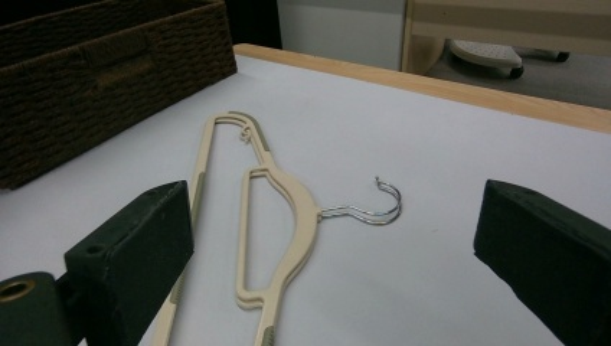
### Where along the depth axis is the brown wicker basket at column 92, row 80, counting from the camera? Reply in plain English.
From where the picture was taken, the brown wicker basket at column 92, row 80 is about 39.1 cm away.

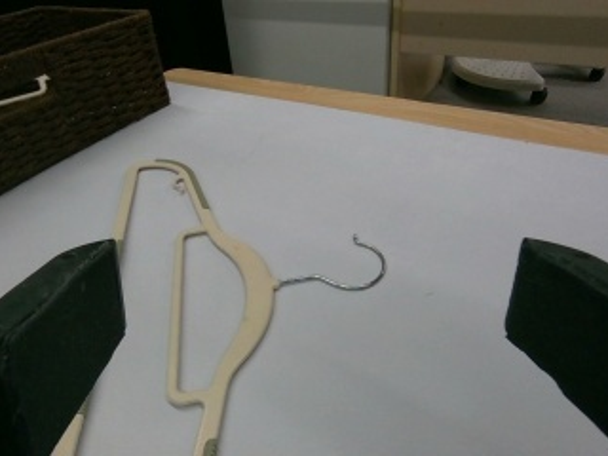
### Where along the depth axis is pixel column 550, row 211, counting from the camera? Reply in plain English.
From where the picture was taken, pixel column 550, row 211 is about 32.4 cm away.

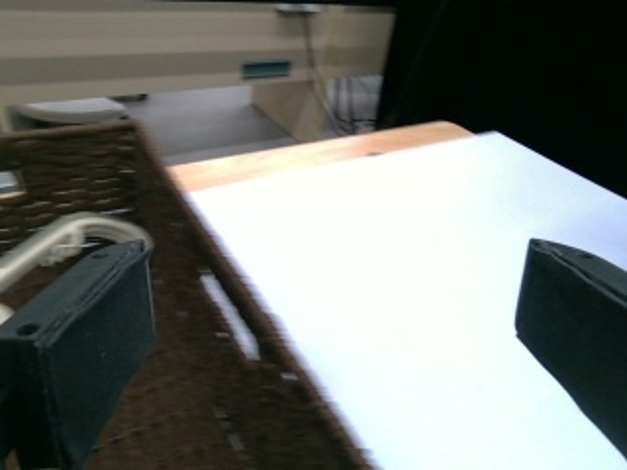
### Where along the depth axis is the white tabletop at column 424, row 255, counting from the camera? Reply in plain English.
From where the picture was taken, the white tabletop at column 424, row 255 is about 44.5 cm away.

